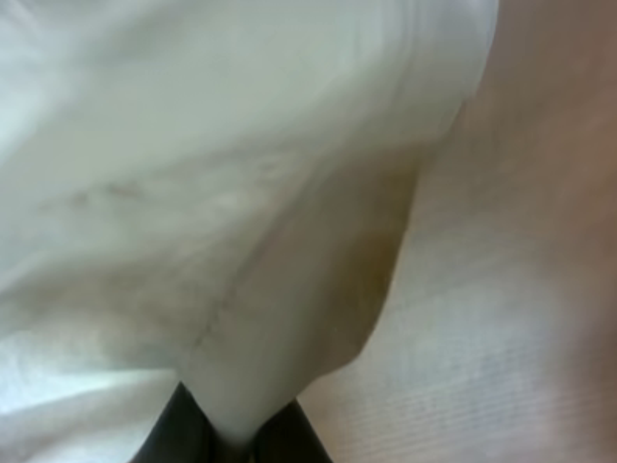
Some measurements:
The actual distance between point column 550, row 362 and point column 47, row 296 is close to 25.4 cm.
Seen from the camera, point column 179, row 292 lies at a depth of 24.2 cm.
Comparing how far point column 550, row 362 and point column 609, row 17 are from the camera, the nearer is point column 609, row 17.
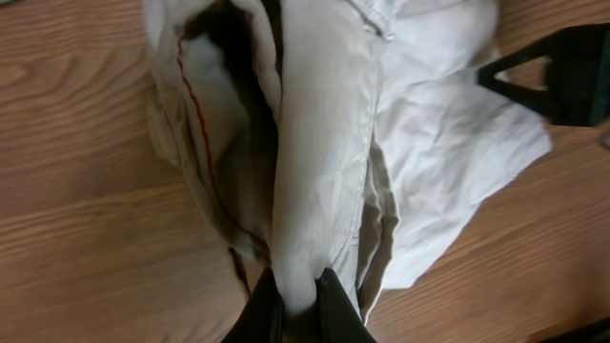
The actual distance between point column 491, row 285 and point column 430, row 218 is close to 19.7 cm.
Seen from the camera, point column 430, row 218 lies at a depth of 30.2 cm.
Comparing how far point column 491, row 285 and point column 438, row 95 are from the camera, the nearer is point column 438, row 95.
